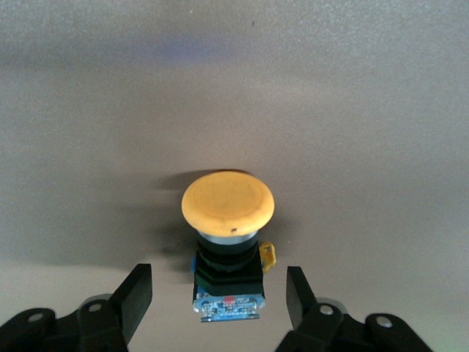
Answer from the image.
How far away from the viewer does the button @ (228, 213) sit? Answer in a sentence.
The button @ (228, 213) lies at roughly 10.8 cm from the camera.
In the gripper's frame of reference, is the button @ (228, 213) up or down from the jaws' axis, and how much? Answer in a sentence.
In the eye-in-hand camera, the up/down gap between the gripper's aim and the button @ (228, 213) is 5.4 cm up.
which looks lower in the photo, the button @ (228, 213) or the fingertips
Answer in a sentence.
In the photo, the fingertips appear lower than the button @ (228, 213).
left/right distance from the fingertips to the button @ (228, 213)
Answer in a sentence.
Centering the tool tip on the button @ (228, 213) calls for a sideways translation of 0.7 cm to the right.
